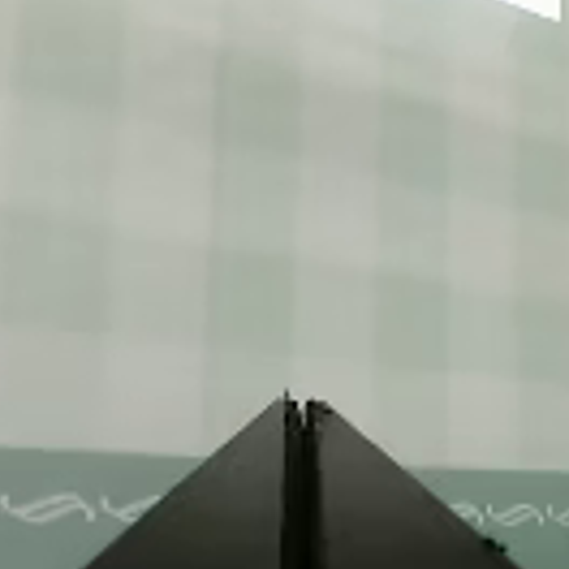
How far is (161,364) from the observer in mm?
382

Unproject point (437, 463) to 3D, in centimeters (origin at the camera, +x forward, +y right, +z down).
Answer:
(43.8, 6.5, 7.6)

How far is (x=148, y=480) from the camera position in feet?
1.220

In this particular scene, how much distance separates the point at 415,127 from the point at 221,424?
0.541 feet

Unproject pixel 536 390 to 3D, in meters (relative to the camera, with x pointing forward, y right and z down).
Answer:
(0.474, 0.116, 0.049)

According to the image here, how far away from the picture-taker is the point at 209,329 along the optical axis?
394mm

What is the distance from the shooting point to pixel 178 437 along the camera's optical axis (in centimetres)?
38.1

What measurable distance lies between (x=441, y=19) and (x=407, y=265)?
123 millimetres

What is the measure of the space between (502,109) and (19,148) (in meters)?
0.236

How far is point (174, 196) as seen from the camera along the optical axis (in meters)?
0.395

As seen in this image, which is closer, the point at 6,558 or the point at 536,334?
the point at 6,558

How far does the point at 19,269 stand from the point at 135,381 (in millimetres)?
57

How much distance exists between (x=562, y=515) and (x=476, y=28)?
23.2cm

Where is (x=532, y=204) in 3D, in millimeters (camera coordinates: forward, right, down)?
(492, 119, -38)

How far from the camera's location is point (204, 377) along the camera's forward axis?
0.389 meters

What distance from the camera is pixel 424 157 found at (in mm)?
462

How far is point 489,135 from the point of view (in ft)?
1.590

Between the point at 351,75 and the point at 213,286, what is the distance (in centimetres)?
11.9

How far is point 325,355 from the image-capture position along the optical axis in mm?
418
